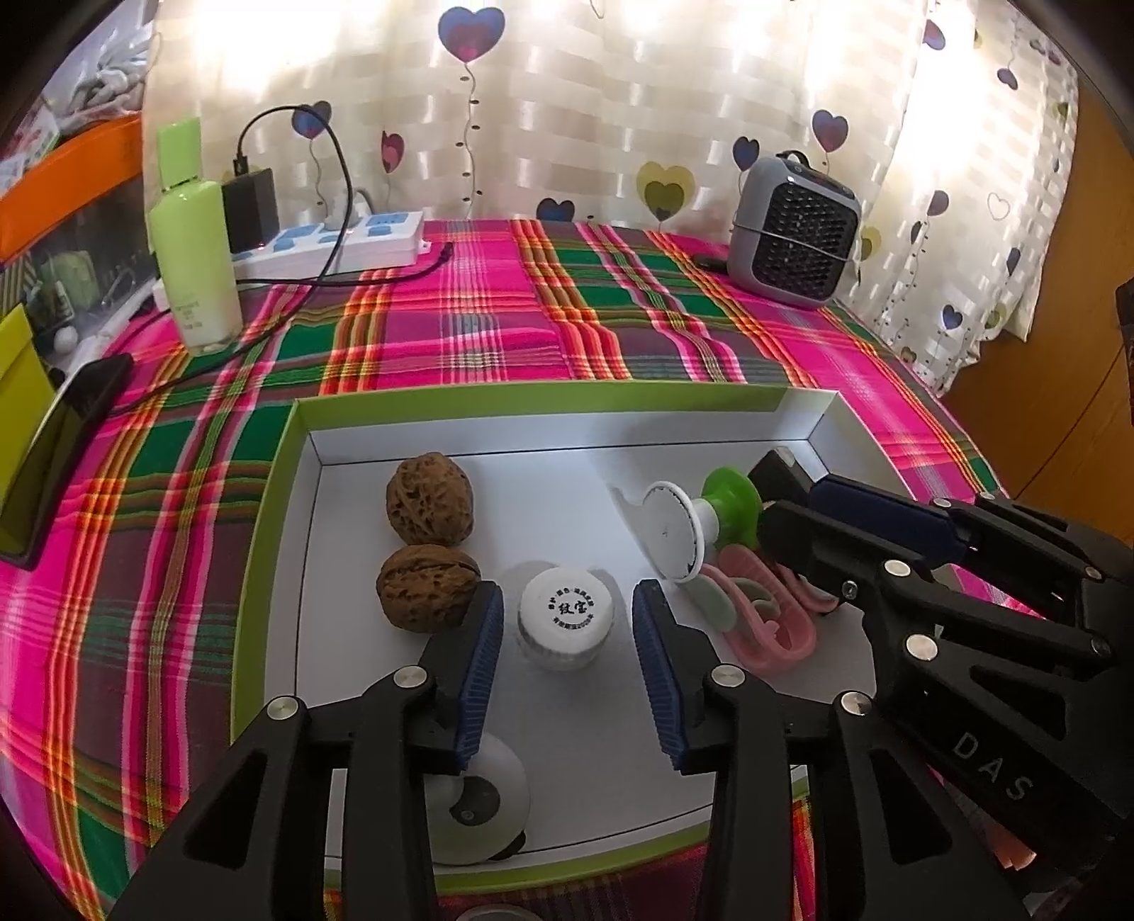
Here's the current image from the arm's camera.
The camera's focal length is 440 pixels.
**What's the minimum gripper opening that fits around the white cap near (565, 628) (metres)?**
0.026

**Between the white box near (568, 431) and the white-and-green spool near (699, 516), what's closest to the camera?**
white-and-green spool

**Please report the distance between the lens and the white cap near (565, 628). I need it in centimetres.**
11.1

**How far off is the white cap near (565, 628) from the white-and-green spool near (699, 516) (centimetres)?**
5.4

